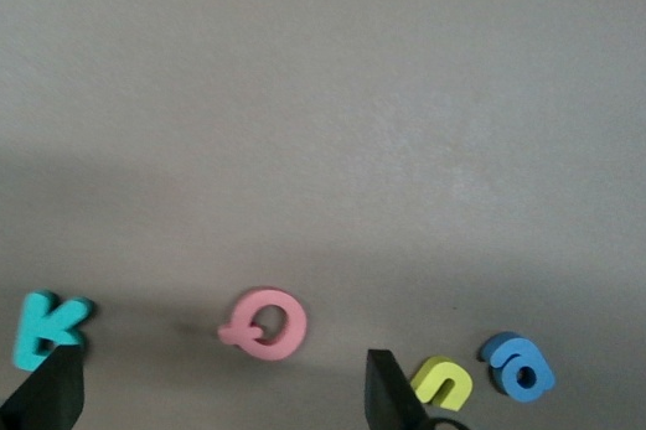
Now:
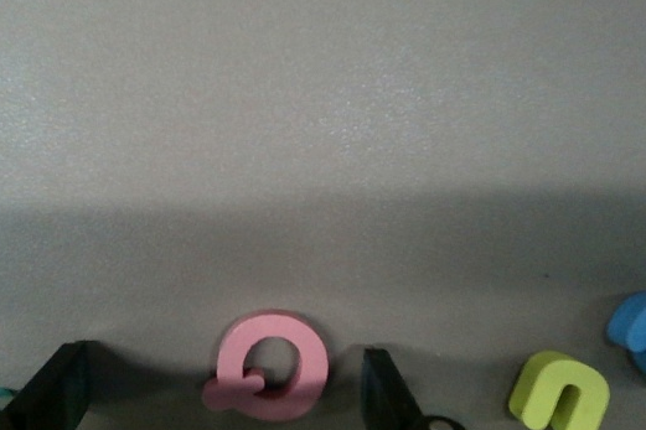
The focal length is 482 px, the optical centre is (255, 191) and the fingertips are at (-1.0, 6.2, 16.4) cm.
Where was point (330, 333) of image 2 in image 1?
[311, 311]
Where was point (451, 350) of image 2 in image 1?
[383, 341]
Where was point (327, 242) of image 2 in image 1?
[323, 254]
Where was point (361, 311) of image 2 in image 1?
[333, 303]
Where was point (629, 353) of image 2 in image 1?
[490, 367]
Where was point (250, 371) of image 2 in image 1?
[254, 324]
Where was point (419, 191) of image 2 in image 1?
[390, 235]
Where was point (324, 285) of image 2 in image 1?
[314, 280]
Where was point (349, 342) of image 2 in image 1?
[321, 320]
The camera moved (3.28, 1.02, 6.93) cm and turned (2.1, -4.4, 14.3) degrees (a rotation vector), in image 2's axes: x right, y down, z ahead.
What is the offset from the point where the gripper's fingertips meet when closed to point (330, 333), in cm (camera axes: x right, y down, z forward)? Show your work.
In image 1: (311, 311)
Lens distortion: small
With the camera's turn undone = (311, 311) rotated by (-2.1, 4.4, -14.3) degrees = (380, 309)
Disparity in x = 380 − 330 = 50 px
Pixels from centre = 380 − 255 = 125 px
Depth = (focal length × move right − pixels from centre × move ahead) ÷ disparity = (482 × 3.28 − 125 × 6.93) ÷ 50 = (1580.96 − 866.25) ÷ 50 = 714.71 ÷ 50 = 14.3 cm
Right of the camera = (x − centre x) × depth ÷ focal length = (330 − 255) × 14.3 ÷ 482 = 2.2 cm
Down from the camera = (y − centre y) × depth ÷ focal length = (333 − 191) × 14.3 ÷ 482 = 4.2 cm
From the fingertips = (right, down, depth) − fingertips = (2.2, 4.2, 14.3) − (-1.0, 6.2, 16.4) = (3.2, -2.0, -2.1) cm
Is that point where the fingertips would close? no
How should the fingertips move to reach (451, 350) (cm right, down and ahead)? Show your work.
In image 1: (383, 341)
Lens distortion: small
With the camera's turn undone = (383, 341) rotated by (-2.1, 4.4, -14.3) degrees = (462, 322)
Disparity in y = 322 − 350 = -28 px
Pixels from centre = 322 − 191 = 131 px
Depth = (focal length × move down − pixels from centre × move ahead) ÷ disparity = (482 × 1.02 − 131 × 6.93) ÷ (-28) = (491.64 − 907.83) ÷ (-28) = -416.19 ÷ (-28) = 14.9 cm
Right of the camera = (x − centre x) × depth ÷ focal length = (451 − 255) × 14.9 ÷ 482 = 6.1 cm
Down from the camera = (y − centre y) × depth ÷ focal length = (350 − 191) × 14.9 ÷ 482 = 4.9 cm
From the fingertips = (right, down, depth) − fingertips = (6.1, 4.9, 14.9) − (-1.0, 6.2, 16.4) = (7.1, -1.3, -1.5) cm
Is that point where the fingertips would close? no
